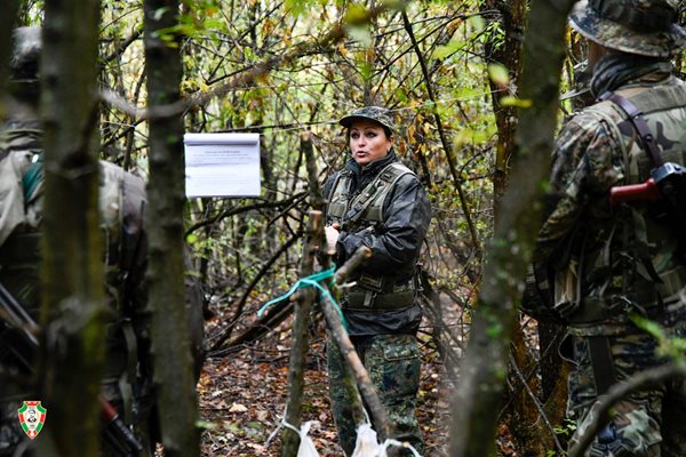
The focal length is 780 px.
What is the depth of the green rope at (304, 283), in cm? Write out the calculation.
Opposite edges: (257, 313), (342, 313)
True size ≈ 22.2 cm
Apparent size = 342 − 257 = 85 px
Distance from the camera = focal length × true size ÷ apparent size = 780 × 22.2 ÷ 85 = 203.7 cm
